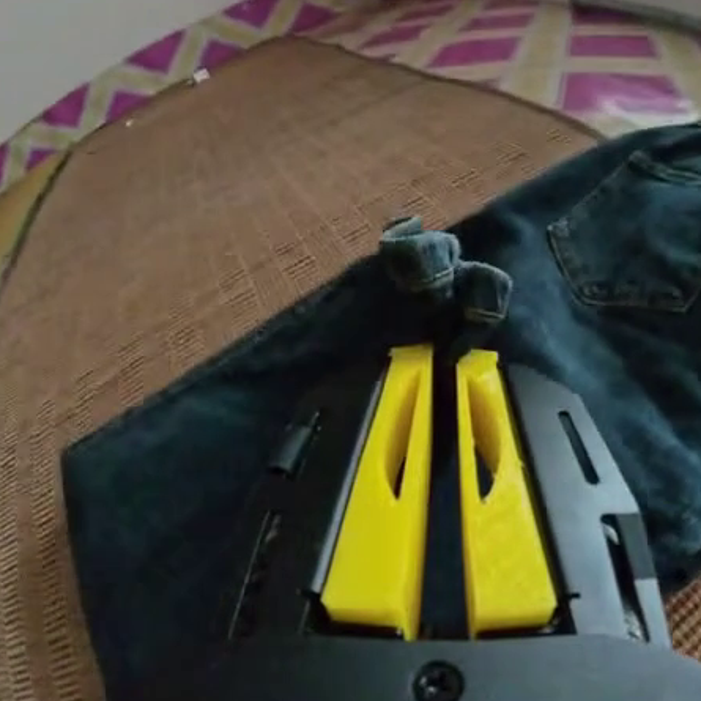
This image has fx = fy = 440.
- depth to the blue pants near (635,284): 22.4 cm
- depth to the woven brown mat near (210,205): 48.4 cm
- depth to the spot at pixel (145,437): 27.8 cm
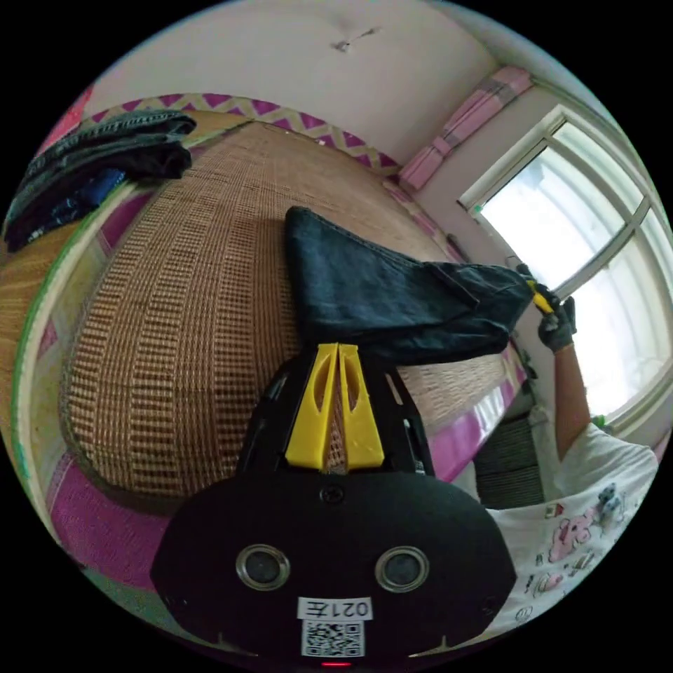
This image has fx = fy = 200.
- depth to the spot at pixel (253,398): 13.2 cm
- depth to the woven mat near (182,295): 13.2 cm
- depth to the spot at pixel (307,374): 9.4 cm
